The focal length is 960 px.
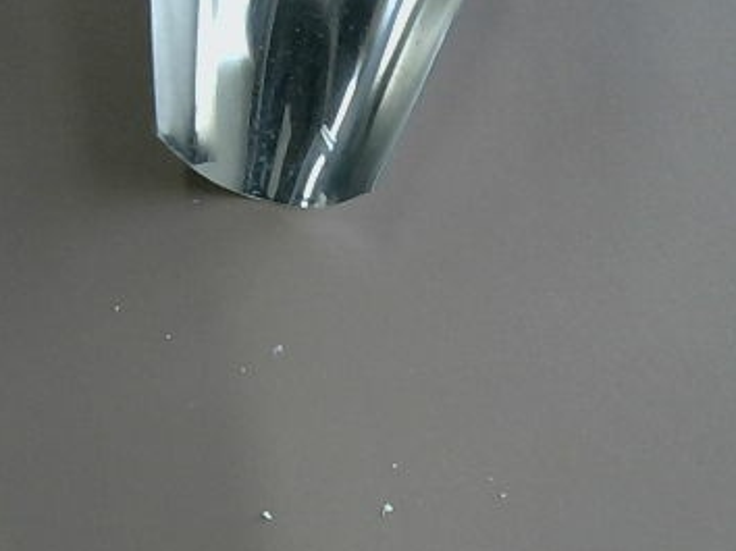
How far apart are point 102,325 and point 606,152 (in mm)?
171

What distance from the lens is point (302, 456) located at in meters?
0.313

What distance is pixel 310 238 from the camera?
0.309 metres

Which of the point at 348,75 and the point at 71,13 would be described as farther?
the point at 71,13

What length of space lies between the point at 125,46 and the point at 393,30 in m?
0.088

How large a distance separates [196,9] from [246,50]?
1.8 centimetres

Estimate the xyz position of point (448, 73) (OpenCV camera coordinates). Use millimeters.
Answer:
(25, -64, 304)

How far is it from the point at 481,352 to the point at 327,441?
0.058 metres

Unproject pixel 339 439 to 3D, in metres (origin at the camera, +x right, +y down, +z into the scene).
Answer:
(-0.009, 0.054, 0.313)

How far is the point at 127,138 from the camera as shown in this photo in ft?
1.012

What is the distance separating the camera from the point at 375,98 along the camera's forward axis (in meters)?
0.287

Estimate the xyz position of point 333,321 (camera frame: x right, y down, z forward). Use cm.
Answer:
(-1.1, 1.5, 31.0)

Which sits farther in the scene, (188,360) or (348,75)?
(188,360)

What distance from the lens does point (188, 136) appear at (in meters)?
0.287

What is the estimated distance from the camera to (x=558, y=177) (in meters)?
0.305

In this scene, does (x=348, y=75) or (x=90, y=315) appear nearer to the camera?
(x=348, y=75)

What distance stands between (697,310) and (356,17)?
14.0 cm

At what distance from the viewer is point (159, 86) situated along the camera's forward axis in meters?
0.282

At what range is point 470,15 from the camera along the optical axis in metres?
0.303

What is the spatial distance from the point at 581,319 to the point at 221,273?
0.382 ft

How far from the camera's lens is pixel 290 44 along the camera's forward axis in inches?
11.19
